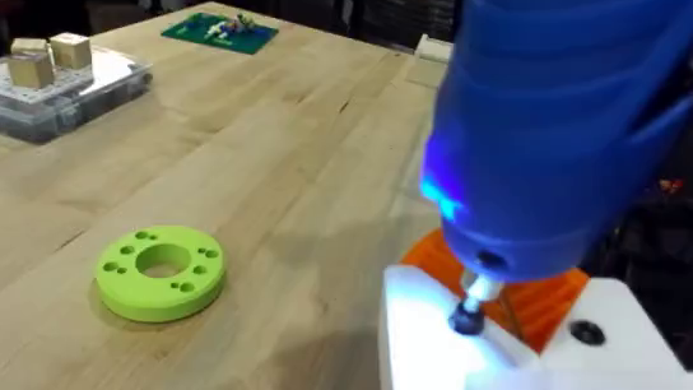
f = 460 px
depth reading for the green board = 0.855 m
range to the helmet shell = Not in this picture
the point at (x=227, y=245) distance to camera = 0.403 m
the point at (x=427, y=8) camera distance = 1.854 m
